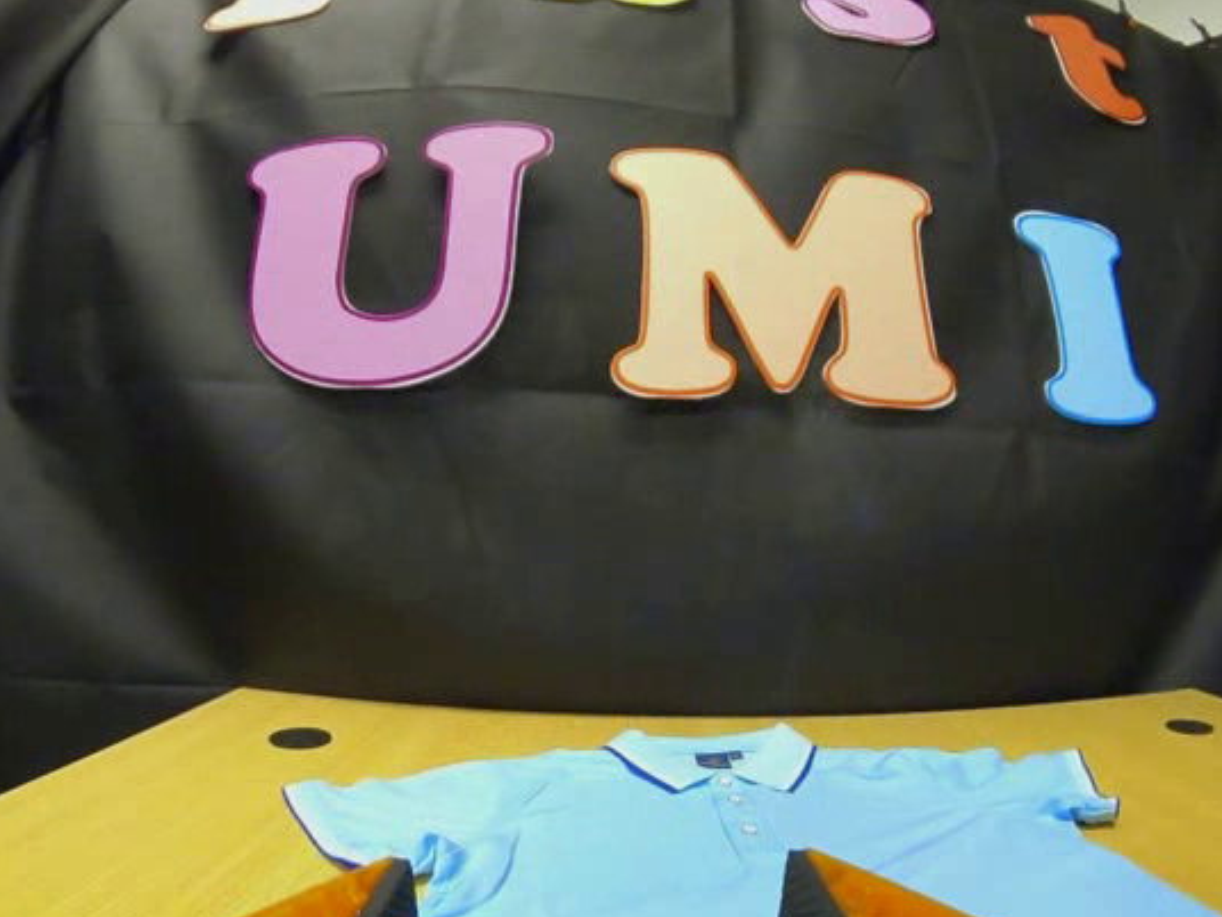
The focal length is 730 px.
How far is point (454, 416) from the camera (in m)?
0.651
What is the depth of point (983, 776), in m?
0.473
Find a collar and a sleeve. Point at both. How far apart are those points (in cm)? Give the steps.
Collar: pixel (778, 753), depth ≈ 54.6 cm
Sleeve: pixel (413, 815), depth ≈ 42.6 cm
Gap across the image ≈ 25.8 cm
Depth gap = 54.6 - 42.6 = 12.0 cm
Distance = √(gap across the image² + depth gap²) = √(25.8² + 12.0²) = 28.5 cm
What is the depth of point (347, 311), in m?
0.636
